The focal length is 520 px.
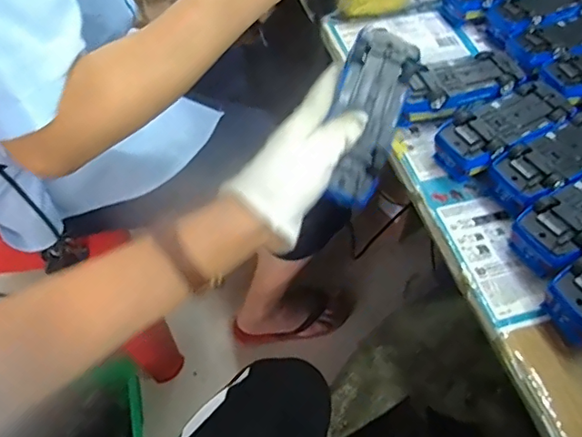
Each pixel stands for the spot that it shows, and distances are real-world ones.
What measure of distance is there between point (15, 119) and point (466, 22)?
0.492 meters

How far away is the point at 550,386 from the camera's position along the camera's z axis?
37.4 centimetres

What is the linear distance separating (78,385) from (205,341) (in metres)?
0.255

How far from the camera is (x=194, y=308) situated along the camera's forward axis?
1141 millimetres

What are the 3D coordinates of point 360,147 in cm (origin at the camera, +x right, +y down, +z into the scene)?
(5.1, -5.3, 38.1)

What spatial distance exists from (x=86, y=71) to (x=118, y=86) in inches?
1.04

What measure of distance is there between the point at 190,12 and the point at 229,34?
3.7 cm

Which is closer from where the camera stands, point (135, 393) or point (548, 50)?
point (548, 50)

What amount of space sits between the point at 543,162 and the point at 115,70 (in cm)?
36.1

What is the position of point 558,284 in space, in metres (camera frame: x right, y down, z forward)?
(0.189, 0.046, 0.361)

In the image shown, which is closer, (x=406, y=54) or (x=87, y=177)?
(x=406, y=54)

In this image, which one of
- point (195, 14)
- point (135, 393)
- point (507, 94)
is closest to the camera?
point (195, 14)

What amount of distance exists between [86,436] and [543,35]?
97.3cm

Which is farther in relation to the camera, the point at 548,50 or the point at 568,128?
the point at 548,50

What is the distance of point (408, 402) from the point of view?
631mm

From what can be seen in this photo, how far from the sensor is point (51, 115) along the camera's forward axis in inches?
15.79

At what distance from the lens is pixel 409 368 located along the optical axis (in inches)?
24.97

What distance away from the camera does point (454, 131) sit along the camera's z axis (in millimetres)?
453

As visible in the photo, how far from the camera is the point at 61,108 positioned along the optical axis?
0.425 meters

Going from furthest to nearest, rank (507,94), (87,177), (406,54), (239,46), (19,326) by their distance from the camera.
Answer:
(239,46) > (87,177) > (507,94) > (406,54) > (19,326)

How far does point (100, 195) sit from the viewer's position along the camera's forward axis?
0.643 m

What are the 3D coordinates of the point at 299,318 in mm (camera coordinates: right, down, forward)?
(19, 214, 1114)

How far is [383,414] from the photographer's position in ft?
2.113
